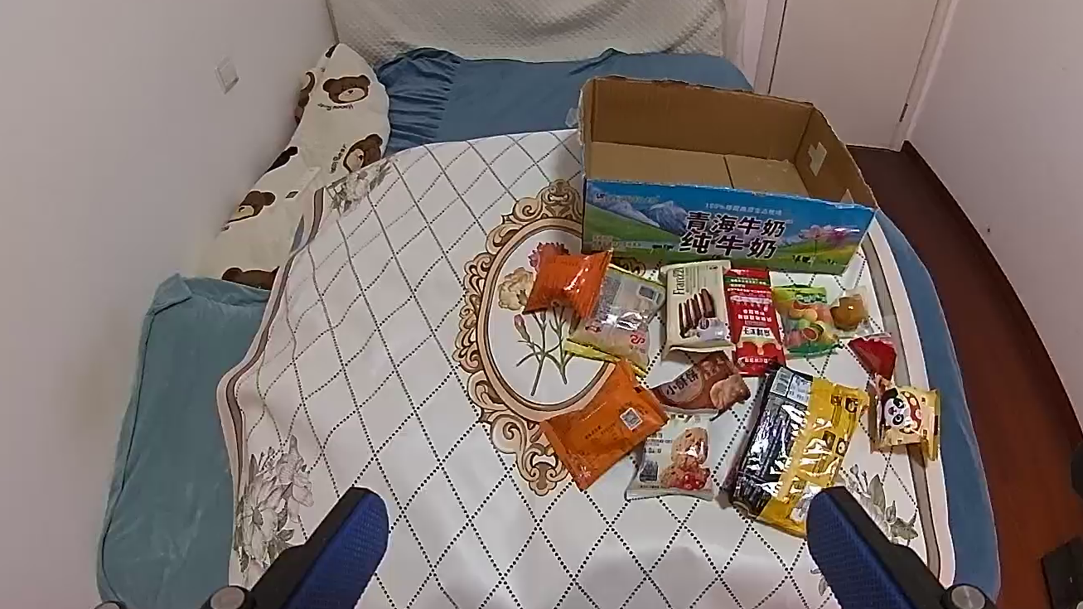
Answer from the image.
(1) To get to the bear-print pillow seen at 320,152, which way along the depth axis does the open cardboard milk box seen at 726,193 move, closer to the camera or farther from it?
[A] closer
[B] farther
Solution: B
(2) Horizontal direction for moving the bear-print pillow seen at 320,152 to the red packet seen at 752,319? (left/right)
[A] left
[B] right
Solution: B
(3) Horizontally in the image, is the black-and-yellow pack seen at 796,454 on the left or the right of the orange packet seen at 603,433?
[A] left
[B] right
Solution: B
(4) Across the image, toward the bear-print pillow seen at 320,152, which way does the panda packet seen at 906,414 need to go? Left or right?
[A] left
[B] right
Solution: A
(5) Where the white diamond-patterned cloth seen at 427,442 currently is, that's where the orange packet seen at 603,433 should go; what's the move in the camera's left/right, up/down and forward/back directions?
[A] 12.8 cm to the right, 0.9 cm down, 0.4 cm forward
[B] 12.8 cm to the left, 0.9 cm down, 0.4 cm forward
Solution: B
